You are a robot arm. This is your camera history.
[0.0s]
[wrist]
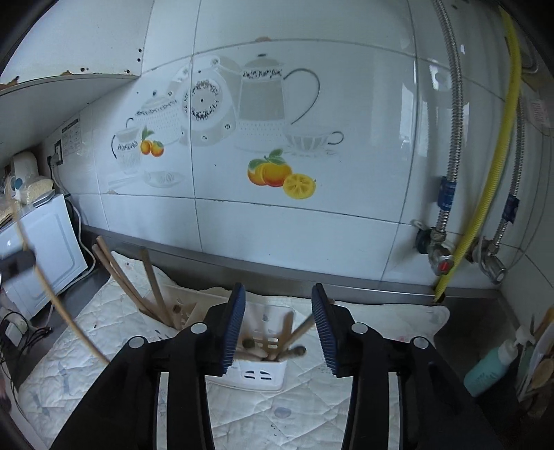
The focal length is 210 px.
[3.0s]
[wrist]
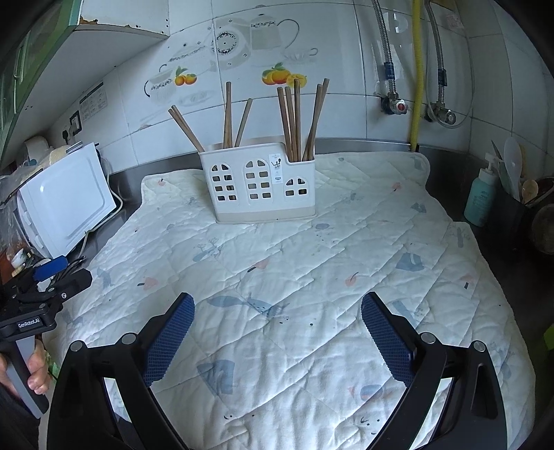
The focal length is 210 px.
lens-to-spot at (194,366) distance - 7.1 inches.
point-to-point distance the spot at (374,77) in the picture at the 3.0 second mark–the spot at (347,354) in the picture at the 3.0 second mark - 20.6 inches.
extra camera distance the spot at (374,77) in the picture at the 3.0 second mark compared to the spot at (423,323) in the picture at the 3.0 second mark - 6.4 inches.
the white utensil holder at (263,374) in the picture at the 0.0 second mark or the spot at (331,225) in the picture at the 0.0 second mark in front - The white utensil holder at (263,374) in the picture at the 0.0 second mark.
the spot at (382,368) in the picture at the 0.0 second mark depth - 2.2 inches.
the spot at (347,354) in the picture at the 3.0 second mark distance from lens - 6.9 inches.
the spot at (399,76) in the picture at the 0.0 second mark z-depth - 7.3 inches.
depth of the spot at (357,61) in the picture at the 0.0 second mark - 7.6 inches.
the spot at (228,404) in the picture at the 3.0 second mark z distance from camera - 5.7 inches.
